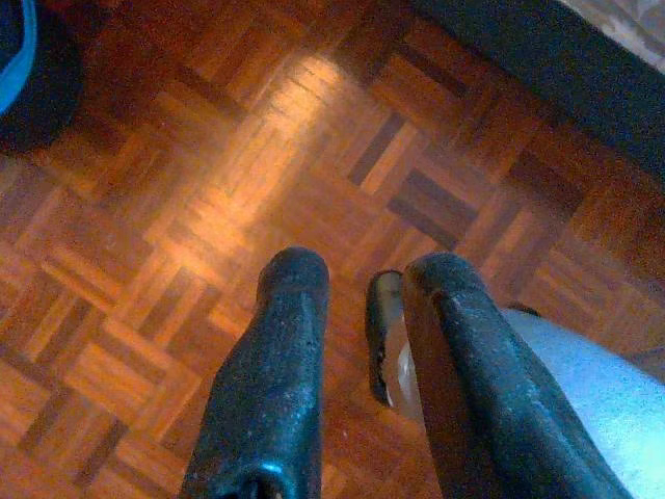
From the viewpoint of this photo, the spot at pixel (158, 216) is 0.615 m away.
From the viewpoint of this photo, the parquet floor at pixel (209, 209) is 0.615 m away.
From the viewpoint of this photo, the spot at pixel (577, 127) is 0.620 m away.
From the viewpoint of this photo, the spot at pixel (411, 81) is 0.618 m away.
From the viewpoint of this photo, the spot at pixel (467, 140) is 0.625 m away.
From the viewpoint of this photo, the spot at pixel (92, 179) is 0.611 m away.
